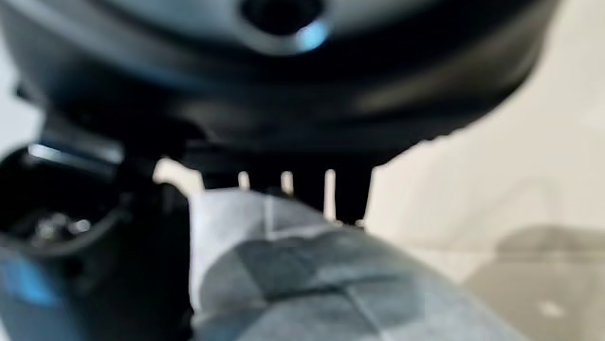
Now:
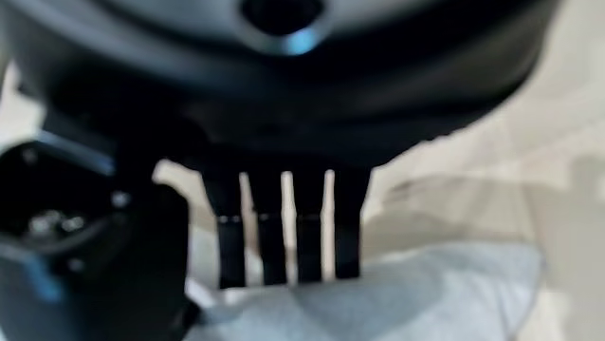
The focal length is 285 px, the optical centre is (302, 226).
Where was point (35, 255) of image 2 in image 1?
on the gripper
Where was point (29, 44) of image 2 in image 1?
on the gripper
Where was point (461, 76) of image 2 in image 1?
on the gripper
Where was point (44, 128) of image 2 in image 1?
on the gripper
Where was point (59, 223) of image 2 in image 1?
on the gripper
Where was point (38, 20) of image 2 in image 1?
on the gripper
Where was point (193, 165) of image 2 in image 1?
on the gripper
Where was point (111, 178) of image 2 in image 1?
on the gripper
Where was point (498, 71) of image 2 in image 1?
on the gripper
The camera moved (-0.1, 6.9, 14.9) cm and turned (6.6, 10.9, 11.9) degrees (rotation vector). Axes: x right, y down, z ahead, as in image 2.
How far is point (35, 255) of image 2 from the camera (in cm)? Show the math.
Same point in image 1: it moves with the camera, so can't triangulate
Depth ~ 4.5 cm
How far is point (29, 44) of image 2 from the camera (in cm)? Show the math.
Same point in image 1: it moves with the camera, so can't triangulate
Depth ~ 4.2 cm
